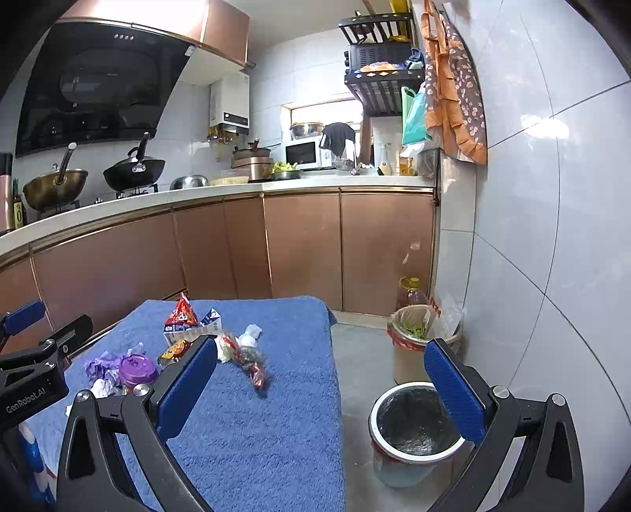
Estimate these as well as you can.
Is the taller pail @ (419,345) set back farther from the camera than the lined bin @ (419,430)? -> yes
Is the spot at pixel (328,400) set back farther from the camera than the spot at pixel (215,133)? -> no
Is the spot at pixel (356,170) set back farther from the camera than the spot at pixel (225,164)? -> no
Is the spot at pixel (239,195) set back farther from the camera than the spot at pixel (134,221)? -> yes
